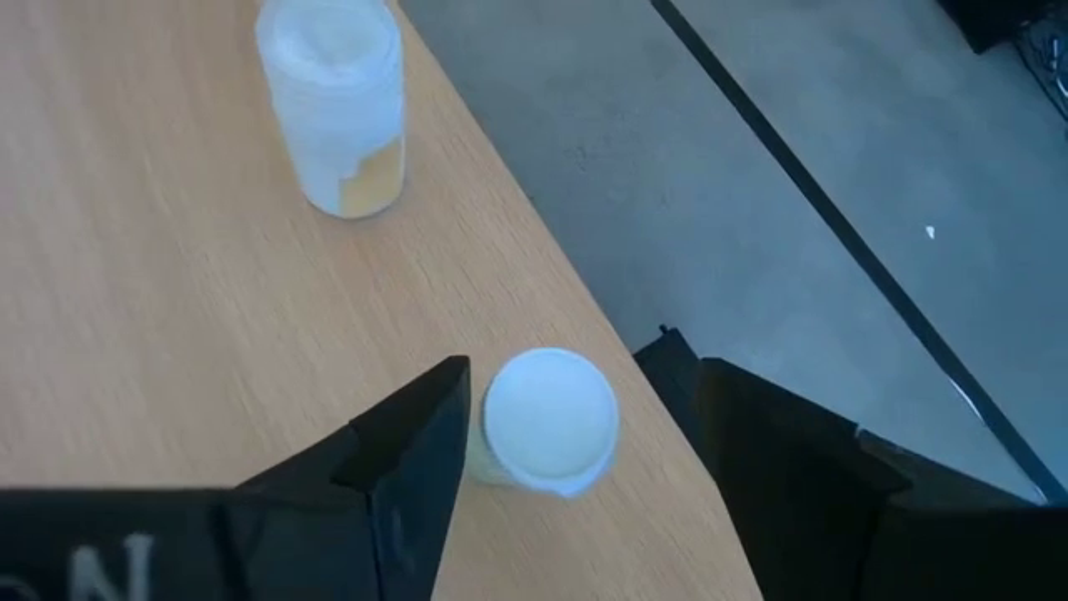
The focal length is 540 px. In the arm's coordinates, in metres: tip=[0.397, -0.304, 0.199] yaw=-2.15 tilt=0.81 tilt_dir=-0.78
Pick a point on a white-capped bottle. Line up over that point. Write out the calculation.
White-capped bottle: pixel (548, 418)
Where the gripper would land: (588, 389)
Offset right in the image ≈ -0.009 m
Offset up in the image ≈ -0.007 m
Image right, in the arm's axes = (cos(yaw), sin(yaw)) = (cos(-2.15), sin(-2.15)) = (-0.547, -0.837)
Image up, in the arm's axes = (-sin(yaw), cos(yaw)) = (0.837, -0.547)
Move = offset right × image right + offset up × image up = -0.009 × (-0.547, -0.837) + (-0.007) × (0.837, -0.547) = (-0.001, 0.011) m
Goal = tip + move = (0.397, -0.304) + (-0.001, 0.011) = (0.396, -0.293) m
Distance to move = √((-0.001)² + 0.011²) = 0.011 m
Lined up before moving (within 0.02 m)? 0.011 < 0.02, so yes
